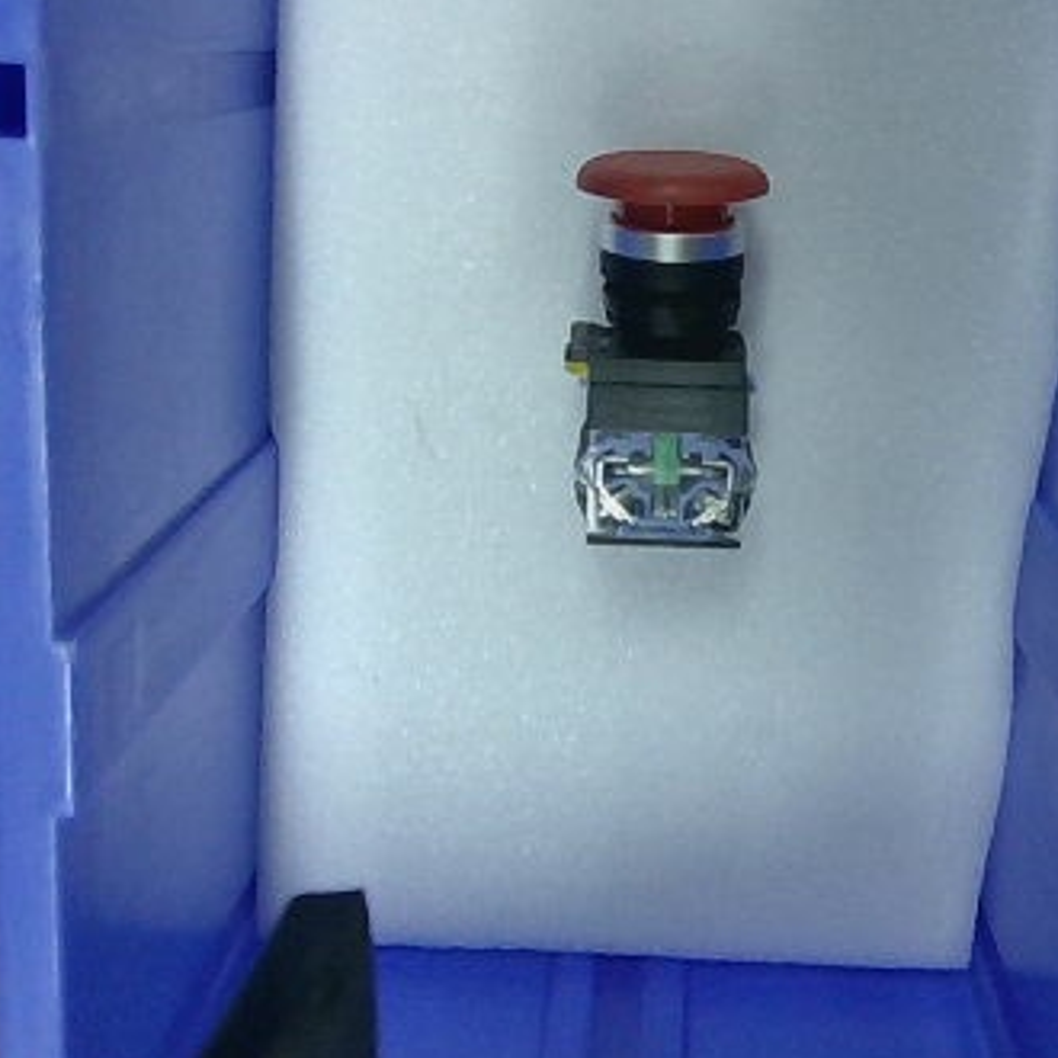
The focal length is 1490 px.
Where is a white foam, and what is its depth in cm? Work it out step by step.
Position in the image: (540, 735)
Edge pixels: (272, 358), (1043, 417)
Size in the image = √((1043 - 272)² + (417 - 358)²) = 773 px
Real size ≈ 17.0 cm
Distance from the camera = focal length × real size / size in the image = 1490 × 17.0 / 773 = 32.8 cm
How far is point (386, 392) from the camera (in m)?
0.328
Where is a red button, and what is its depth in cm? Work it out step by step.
Position in the image: (668, 190)
Edge pixels: (585, 190), (767, 190)
Size in the image = 767 - 585 = 182 px
Real size ≈ 3.6 cm
Distance from the camera = focal length × real size / size in the image = 1490 × 3.6 / 182 = 29.5 cm
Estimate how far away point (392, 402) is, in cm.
32.9
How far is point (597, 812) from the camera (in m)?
0.352
